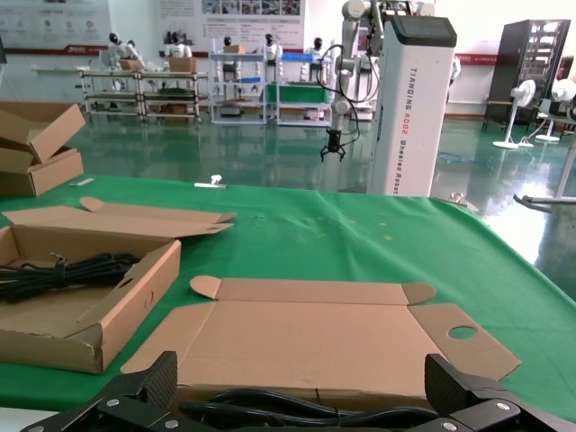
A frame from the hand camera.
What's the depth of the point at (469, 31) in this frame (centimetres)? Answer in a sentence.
It's 444.2cm away.
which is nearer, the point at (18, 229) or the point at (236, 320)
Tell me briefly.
Looks like the point at (236, 320).
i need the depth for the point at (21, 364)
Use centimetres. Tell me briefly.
31.0cm from the camera.
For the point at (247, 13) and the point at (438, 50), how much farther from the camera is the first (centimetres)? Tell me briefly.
By about 302.2cm.
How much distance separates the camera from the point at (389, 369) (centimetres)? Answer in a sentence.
I'd say 27.6cm.
